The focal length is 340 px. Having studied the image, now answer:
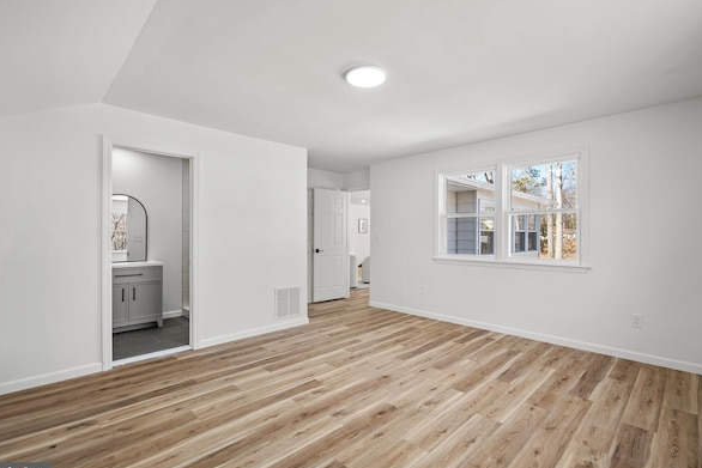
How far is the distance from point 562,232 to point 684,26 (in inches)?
94.6

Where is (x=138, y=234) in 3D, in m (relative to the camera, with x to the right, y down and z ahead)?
(-3.13, 0.00, 5.03)

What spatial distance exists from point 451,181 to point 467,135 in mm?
950

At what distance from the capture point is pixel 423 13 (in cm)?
192

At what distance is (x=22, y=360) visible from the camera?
2.82 metres

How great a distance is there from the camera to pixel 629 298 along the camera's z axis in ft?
11.4

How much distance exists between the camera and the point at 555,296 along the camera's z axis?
3963 mm

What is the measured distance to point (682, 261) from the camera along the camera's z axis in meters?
3.20

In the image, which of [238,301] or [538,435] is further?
[238,301]

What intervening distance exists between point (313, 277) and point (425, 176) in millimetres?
2743

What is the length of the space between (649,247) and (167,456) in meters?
4.40

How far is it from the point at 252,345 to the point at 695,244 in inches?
179

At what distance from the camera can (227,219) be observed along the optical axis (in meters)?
4.11

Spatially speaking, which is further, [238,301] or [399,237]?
[399,237]

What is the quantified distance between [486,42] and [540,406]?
2610 mm

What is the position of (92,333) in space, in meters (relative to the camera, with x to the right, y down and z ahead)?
(-2.38, 0.92, 3.16)

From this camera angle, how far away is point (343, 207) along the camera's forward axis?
678 cm

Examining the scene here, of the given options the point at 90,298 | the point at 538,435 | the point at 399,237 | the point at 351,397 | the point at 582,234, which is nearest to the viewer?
the point at 538,435

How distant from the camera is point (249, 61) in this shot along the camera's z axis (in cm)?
244

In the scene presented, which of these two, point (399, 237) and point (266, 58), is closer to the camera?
point (266, 58)

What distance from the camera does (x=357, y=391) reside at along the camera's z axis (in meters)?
2.77

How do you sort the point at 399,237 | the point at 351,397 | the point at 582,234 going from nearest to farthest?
the point at 351,397 → the point at 582,234 → the point at 399,237

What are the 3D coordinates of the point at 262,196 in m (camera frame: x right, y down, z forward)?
(-1.15, -0.48, 4.45)
